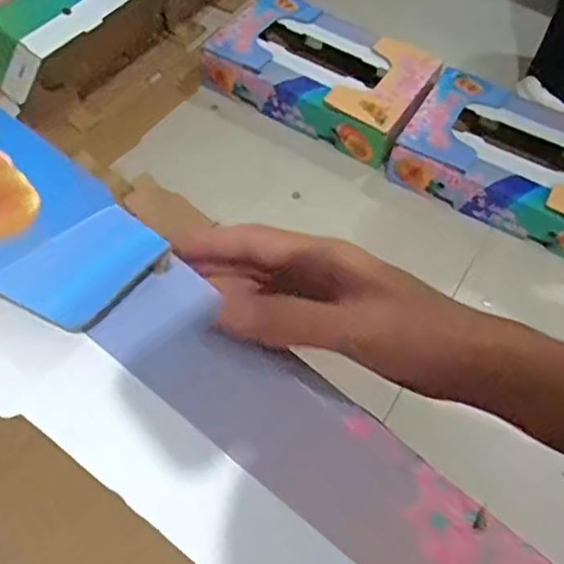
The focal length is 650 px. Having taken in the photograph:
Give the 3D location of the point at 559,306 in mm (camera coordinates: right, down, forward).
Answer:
(488, 43, 1118)

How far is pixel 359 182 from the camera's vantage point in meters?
1.17

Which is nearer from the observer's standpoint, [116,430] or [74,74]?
[116,430]

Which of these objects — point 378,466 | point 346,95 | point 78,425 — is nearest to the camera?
point 78,425

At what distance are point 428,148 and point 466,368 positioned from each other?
81.5cm

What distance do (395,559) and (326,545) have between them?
29 millimetres

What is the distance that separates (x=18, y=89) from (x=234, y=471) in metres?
0.91

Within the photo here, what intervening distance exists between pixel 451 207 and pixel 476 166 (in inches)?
3.56

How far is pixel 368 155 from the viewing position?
3.781ft

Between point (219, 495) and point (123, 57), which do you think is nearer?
point (219, 495)

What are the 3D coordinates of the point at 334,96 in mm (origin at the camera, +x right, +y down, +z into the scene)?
(96, -338, 1154)

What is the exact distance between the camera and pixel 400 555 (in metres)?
0.27

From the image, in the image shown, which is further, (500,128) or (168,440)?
(500,128)

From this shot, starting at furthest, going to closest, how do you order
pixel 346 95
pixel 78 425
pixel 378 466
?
pixel 346 95, pixel 378 466, pixel 78 425

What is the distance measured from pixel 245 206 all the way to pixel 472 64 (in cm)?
65.0

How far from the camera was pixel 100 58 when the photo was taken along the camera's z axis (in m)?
1.19

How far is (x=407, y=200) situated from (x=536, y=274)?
0.848 ft

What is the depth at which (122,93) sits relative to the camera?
4.082ft

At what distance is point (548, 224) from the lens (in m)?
1.04

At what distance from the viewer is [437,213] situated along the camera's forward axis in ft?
3.74

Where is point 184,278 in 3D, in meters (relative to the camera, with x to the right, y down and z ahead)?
(-0.045, -0.002, 0.300)

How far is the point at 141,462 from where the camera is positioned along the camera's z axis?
25.9 centimetres

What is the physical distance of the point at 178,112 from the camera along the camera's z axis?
1.15m
